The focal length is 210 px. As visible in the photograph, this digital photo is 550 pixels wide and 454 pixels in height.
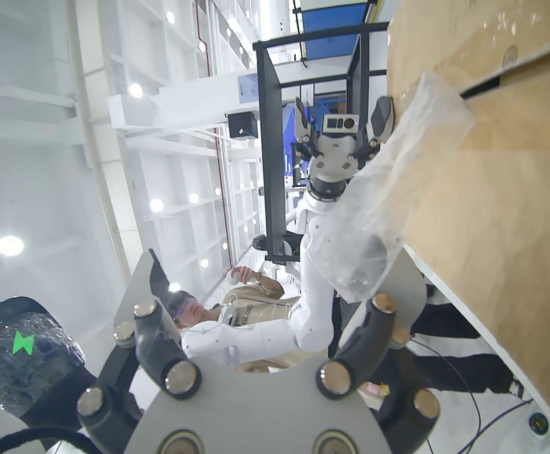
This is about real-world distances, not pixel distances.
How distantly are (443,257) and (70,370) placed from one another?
56.4 centimetres

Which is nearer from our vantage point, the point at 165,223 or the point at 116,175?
the point at 116,175

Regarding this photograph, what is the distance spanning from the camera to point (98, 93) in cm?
271.5

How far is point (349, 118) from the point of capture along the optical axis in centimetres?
34.5

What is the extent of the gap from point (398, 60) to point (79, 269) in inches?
160.70

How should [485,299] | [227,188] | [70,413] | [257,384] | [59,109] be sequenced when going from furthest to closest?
[227,188] → [59,109] → [70,413] → [485,299] → [257,384]

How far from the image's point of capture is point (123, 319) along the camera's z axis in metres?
0.08

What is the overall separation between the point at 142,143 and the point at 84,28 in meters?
1.70

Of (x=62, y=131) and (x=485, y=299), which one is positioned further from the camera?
(x=62, y=131)

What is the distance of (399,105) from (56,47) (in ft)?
14.91

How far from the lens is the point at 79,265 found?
299.6 centimetres

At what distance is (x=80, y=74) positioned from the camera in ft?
8.66

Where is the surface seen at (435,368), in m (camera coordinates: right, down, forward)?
(0.703, 0.562, 0.809)

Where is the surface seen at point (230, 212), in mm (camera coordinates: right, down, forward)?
(-991, -458, 5618)

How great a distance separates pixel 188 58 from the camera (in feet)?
13.29

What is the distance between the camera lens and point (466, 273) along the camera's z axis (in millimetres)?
118

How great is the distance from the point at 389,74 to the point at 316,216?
24.6 centimetres

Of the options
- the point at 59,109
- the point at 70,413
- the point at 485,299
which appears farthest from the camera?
the point at 59,109

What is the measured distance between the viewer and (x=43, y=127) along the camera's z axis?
8.171 ft

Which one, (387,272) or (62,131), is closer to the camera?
(387,272)

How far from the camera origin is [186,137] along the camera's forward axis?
434.8 centimetres

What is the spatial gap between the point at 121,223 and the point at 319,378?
3960 mm

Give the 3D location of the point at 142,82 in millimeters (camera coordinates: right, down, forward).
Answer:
(-2084, -2512, 3298)
